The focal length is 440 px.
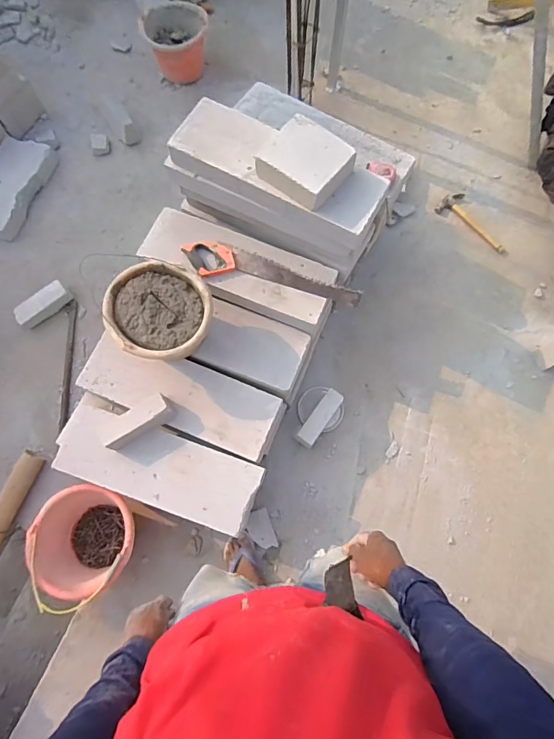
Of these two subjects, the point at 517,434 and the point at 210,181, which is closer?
the point at 210,181

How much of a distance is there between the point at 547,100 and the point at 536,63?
0.719ft

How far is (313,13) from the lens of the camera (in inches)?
57.52

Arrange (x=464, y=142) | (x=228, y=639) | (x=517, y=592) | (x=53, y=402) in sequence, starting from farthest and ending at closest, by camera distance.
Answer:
(x=464, y=142) > (x=53, y=402) > (x=517, y=592) > (x=228, y=639)

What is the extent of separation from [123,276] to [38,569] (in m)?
0.84

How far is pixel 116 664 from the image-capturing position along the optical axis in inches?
22.40

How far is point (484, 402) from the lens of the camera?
1482mm

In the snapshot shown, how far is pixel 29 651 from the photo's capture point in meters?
1.54

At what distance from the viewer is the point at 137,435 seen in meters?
1.23

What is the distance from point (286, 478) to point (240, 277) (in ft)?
2.15

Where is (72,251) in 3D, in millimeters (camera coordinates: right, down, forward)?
(-754, -438, 1644)

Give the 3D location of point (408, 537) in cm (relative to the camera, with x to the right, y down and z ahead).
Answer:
(41.4, 52.4, 138.7)

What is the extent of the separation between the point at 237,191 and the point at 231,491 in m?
0.83

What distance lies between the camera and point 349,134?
1342 millimetres

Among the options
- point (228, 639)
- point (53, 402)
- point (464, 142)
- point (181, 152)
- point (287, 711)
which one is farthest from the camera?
point (464, 142)

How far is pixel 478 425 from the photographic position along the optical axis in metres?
1.47

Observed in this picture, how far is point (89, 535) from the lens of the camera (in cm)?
137.9

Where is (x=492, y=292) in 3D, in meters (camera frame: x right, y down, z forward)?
(0.773, -0.277, 1.564)

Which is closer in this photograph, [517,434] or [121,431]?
[121,431]

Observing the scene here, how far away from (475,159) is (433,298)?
660 mm

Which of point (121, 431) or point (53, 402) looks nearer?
point (121, 431)

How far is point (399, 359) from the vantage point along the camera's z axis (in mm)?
1520

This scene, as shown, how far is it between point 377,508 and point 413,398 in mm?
383
